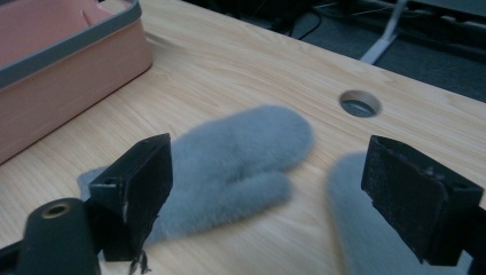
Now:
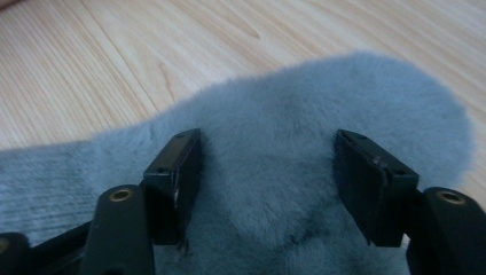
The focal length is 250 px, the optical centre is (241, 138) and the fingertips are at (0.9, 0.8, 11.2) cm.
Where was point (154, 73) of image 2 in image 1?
[166, 129]
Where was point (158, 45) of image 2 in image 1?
[167, 116]
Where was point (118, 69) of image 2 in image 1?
[148, 130]
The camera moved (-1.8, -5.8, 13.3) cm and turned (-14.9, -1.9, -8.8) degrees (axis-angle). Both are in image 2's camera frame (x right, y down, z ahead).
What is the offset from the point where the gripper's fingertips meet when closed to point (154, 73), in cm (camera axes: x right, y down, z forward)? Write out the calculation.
Match in image 1: (166, 129)
Lens distortion: small
With the camera's turn undone = (166, 129) rotated by (14.9, 1.9, 8.8) degrees = (179, 51)
Disparity in x = 179 - 154 = 25 px
Pixels from centre = 179 - 241 = -62 px
Depth = (focal length · move right - pixels from centre · move ahead) / disparity = (250 · (-1.8) - (-62) · 13.3) / 25 = (-450 - (-824.6)) / 25 = 374.6 / 25 = 15.0 cm
Right of the camera = (x - centre x) · depth / focal length = (154 - 241) · 15.0 / 250 = -5.2 cm
Down from the camera = (y - centre y) · depth / focal length = (73 - 138) · 15.0 / 250 = -3.9 cm
From the fingertips = (right, down, depth) - fingertips = (-5.2, -3.9, 15.0) - (0.9, 0.8, 11.2) = (-6.1, -4.7, 3.8) cm
Is that point where the fingertips would close? no
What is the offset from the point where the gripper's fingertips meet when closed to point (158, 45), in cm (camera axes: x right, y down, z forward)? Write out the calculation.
Match in image 1: (167, 116)
Lens distortion: small
With the camera's turn undone = (167, 116) rotated by (14.9, 1.9, 8.8) degrees = (181, 37)
Disparity in x = 181 - 158 = 23 px
Pixels from centre = 181 - 241 = -60 px
Depth = (focal length · move right - pixels from centre · move ahead) / disparity = (250 · (-1.8) - (-60) · 13.3) / 23 = (-450 - (-798)) / 23 = 348 / 23 = 15.1 cm
Right of the camera = (x - centre x) · depth / focal length = (158 - 241) · 15.1 / 250 = -5.0 cm
Down from the camera = (y - centre y) · depth / focal length = (45 - 138) · 15.1 / 250 = -5.6 cm
From the fingertips = (right, down, depth) - fingertips = (-5.0, -5.6, 15.1) - (0.9, 0.8, 11.2) = (-5.9, -6.4, 3.9) cm
Is that point where the fingertips would close? no
